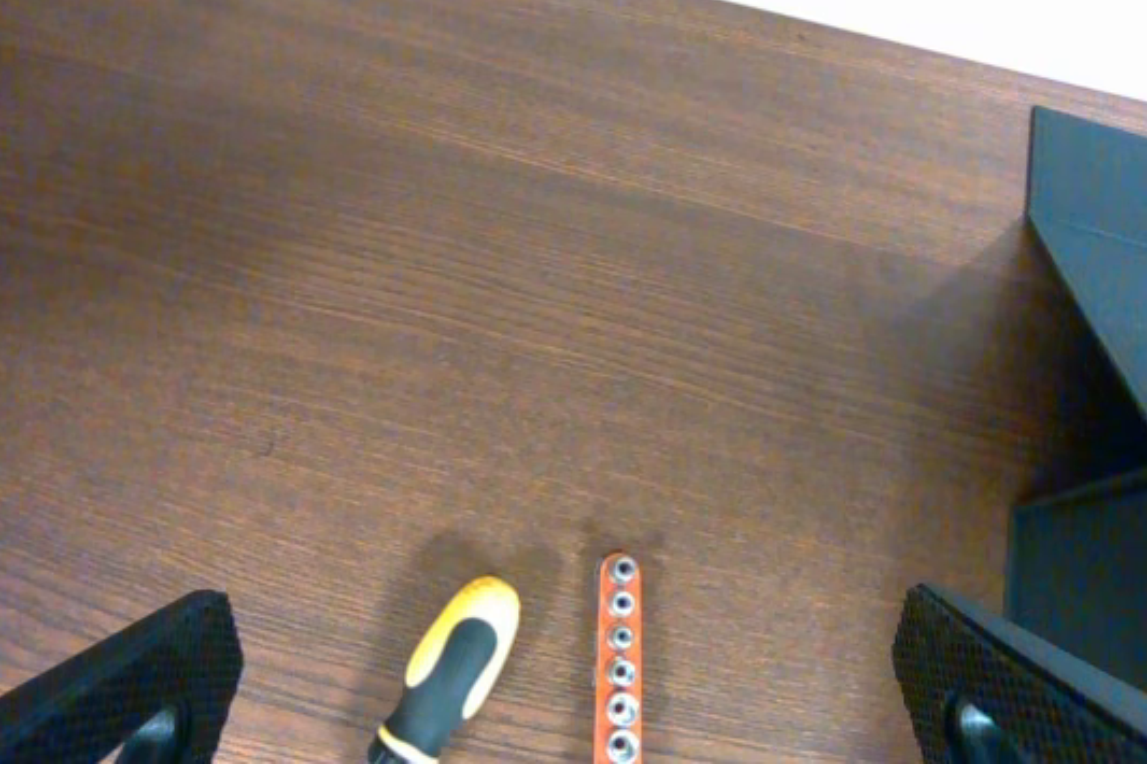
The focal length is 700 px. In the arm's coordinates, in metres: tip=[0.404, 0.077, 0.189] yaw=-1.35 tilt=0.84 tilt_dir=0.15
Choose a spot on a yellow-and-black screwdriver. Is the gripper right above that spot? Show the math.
Yellow-and-black screwdriver: pixel (457, 659)
Going straight down, the gripper lands at: (534, 645)
Gap right in the image ≈ -0.028 m
Gap up in the image ≈ -0.005 m
Image right, in the arm's axes = (cos(yaw), sin(yaw)) = (cos(-1.35), sin(-1.35)) = (0.219, -0.976)
Image up, in the arm's axes = (-sin(yaw), cos(yaw)) = (0.976, 0.219)
Move = gap right × image right + gap up × image up = -0.028 × (0.219, -0.976) + (-0.005) × (0.976, 0.219) = (-0.011, 0.026) m
Target = tip + move = (0.404, 0.077) + (-0.011, 0.026) = (0.393, 0.103) m
Distance to move = √((-0.011)² + 0.026²) = 0.028 m
Lined up (within 0.02 m)? 0.028 ≥ 0.02, so no
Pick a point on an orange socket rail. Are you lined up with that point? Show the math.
Orange socket rail: pixel (620, 573)
Going straight down, the gripper lands at: (534, 645)
Gap right in the image ≈ 0.033 m
Gap up in the image ≈ 0.027 m
Image right, in the arm's axes = (cos(yaw), sin(yaw)) = (cos(-1.35), sin(-1.35)) = (0.219, -0.976)
Image up, in the arm's axes = (-sin(yaw), cos(yaw)) = (0.976, 0.219)
Move = gap right × image right + gap up × image up = 0.033 × (0.219, -0.976) + 0.027 × (0.976, 0.219) = (0.034, -0.026) m
Target = tip + move = (0.404, 0.077) + (0.034, -0.026) = (0.438, 0.051) m
Distance to move = √(0.034² + (-0.026)²) = 0.043 m
Lined up (within 0.02 m)? 0.043 ≥ 0.02, so no
